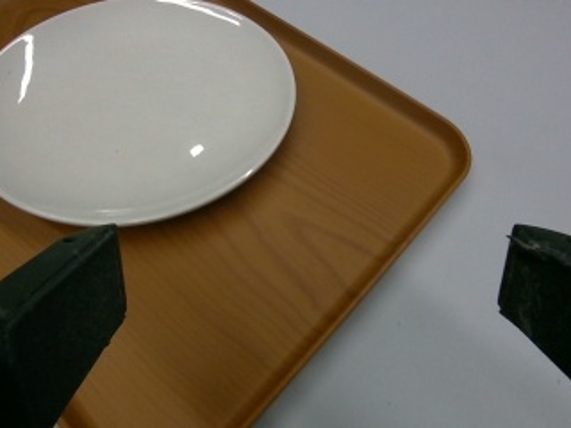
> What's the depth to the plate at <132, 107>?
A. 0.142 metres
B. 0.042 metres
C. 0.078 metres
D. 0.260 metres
D. 0.260 metres
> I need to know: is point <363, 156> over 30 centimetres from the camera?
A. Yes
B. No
B. No
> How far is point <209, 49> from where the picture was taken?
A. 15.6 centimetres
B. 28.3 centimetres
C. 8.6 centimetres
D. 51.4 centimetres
B. 28.3 centimetres
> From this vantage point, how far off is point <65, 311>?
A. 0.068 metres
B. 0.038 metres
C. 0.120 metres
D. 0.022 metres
A. 0.068 metres
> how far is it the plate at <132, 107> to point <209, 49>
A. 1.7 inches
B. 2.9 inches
B. 2.9 inches
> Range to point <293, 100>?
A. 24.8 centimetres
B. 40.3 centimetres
A. 24.8 centimetres
